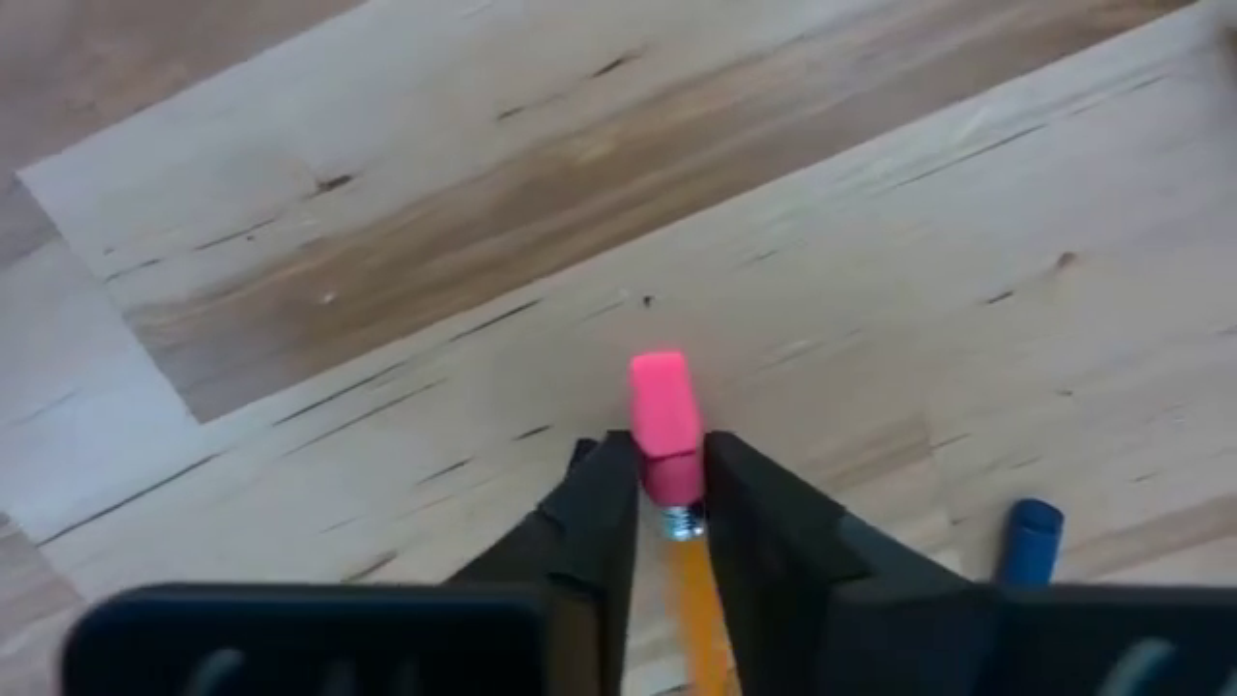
physical length of the pink eraser	2.4 cm
grip width for the pink eraser	1.1 cm
the pink eraser depth (from camera)	9.7 cm
